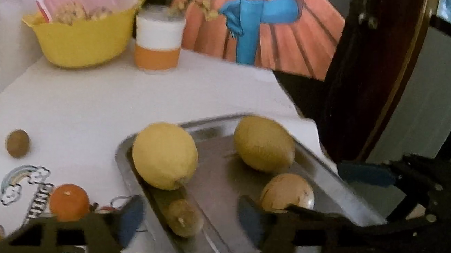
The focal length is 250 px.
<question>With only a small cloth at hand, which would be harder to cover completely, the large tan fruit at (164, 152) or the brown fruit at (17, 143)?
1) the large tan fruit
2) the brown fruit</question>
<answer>1)</answer>
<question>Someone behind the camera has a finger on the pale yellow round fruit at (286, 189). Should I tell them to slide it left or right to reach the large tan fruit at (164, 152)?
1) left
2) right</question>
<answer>1)</answer>
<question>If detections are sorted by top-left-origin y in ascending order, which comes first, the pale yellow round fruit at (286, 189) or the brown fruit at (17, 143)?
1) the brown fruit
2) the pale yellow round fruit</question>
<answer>1)</answer>
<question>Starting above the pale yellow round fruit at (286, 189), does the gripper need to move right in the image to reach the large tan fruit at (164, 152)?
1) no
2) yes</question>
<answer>1)</answer>
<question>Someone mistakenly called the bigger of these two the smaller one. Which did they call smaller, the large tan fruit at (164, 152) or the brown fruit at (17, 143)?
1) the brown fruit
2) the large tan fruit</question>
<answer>2)</answer>
